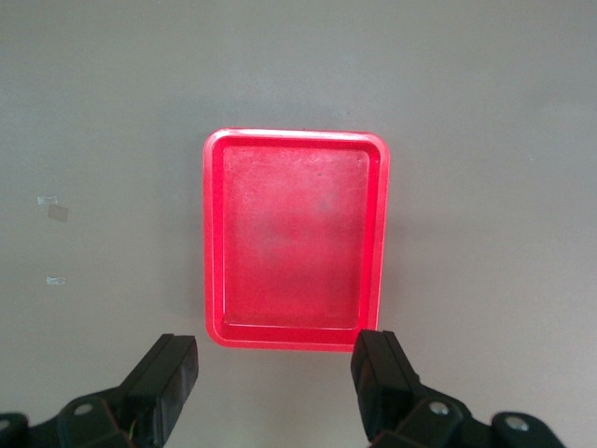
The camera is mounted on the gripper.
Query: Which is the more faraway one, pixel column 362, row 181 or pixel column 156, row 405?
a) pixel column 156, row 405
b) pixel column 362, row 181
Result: b
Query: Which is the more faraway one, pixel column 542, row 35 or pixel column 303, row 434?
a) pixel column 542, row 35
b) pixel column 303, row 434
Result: b
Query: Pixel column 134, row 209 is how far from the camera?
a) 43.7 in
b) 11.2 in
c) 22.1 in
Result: c
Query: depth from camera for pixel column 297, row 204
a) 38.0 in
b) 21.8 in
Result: b
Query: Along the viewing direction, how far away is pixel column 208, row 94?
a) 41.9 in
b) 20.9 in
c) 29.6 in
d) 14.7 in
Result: b
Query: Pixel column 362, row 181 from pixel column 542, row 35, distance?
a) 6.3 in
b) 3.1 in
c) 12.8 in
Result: c
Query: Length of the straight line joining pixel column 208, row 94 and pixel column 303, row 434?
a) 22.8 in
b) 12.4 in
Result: a
